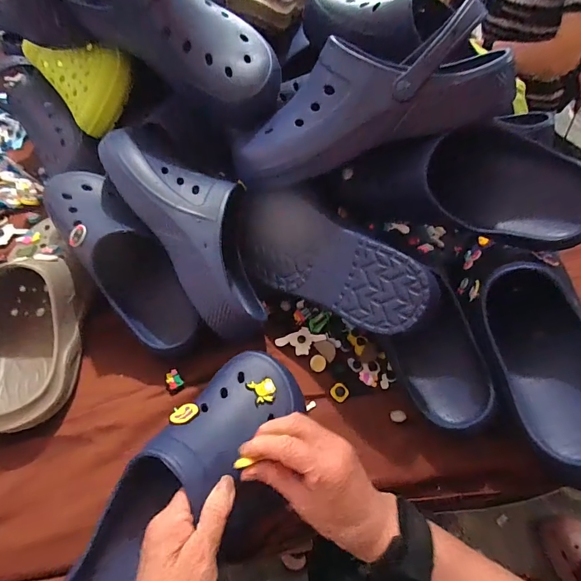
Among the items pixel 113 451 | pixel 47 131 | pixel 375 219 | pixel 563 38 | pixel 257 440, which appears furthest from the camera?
pixel 563 38

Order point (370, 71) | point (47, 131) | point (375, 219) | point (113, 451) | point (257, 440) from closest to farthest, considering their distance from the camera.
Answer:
point (257, 440) → point (370, 71) → point (113, 451) → point (375, 219) → point (47, 131)

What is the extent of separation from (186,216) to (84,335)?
19.7 cm

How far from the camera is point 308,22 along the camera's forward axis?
496 mm

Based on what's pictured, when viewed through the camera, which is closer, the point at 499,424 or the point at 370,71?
the point at 370,71

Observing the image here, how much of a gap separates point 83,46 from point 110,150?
222 mm

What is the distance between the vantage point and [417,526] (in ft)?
0.962

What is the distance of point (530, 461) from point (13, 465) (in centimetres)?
52.8

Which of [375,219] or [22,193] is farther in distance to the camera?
[22,193]

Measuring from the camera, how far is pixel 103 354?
1.490 ft

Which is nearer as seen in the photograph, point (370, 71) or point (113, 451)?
point (370, 71)

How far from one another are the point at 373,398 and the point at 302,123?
1.037ft

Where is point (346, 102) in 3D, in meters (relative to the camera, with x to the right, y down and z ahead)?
(0.055, -0.182, 0.371)

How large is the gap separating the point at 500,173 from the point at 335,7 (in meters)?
0.285

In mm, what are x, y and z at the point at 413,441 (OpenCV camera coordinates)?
(136, 168, 414)

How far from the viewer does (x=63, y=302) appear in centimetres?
42.5

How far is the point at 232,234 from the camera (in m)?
0.479

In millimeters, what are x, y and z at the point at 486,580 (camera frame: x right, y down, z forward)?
(147, 218, 276)

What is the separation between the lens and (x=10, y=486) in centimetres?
36.9

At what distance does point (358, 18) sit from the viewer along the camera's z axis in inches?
17.81

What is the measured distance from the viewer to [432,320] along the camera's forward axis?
42.0 cm

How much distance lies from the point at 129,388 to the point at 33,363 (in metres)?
0.117

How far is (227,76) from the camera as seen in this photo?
0.424 metres
